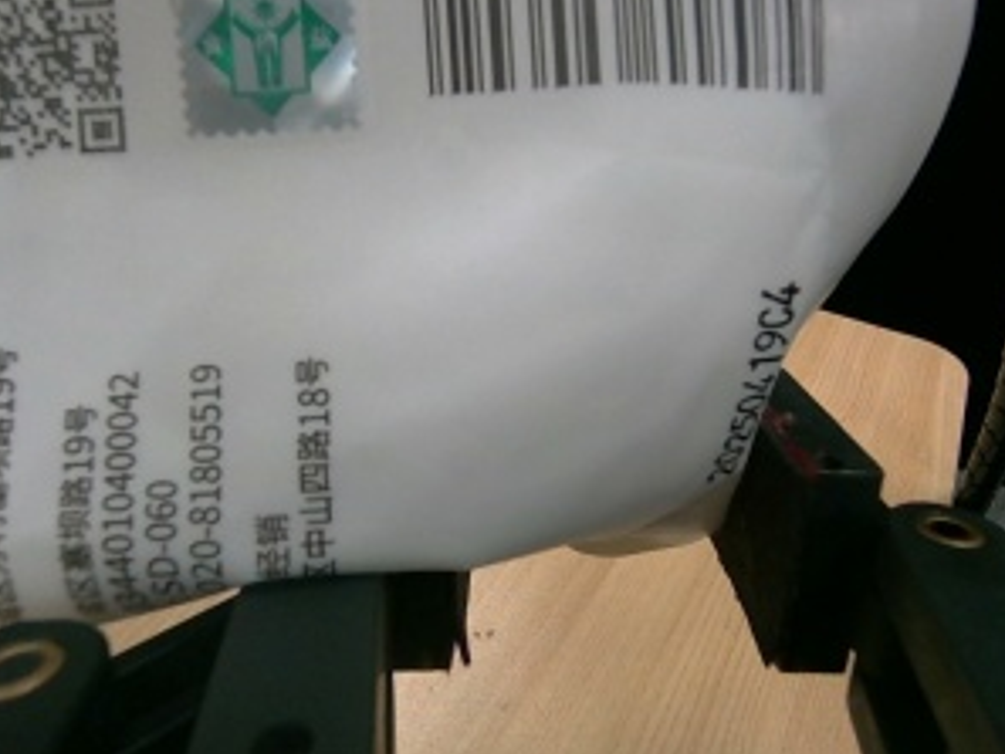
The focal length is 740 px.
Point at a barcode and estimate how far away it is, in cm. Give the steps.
Location: (536, 25)
Edge pixels: (424, 28), (823, 28)
Size in pixels = 823 - 424 = 399 px
Actual size ~ 3.3 cm
Depth = focal length * actual size / size in pixels = 740 * 3.3 / 399 = 6.1 cm
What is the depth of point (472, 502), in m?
0.064
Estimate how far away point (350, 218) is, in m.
0.060
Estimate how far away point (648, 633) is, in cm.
21.0
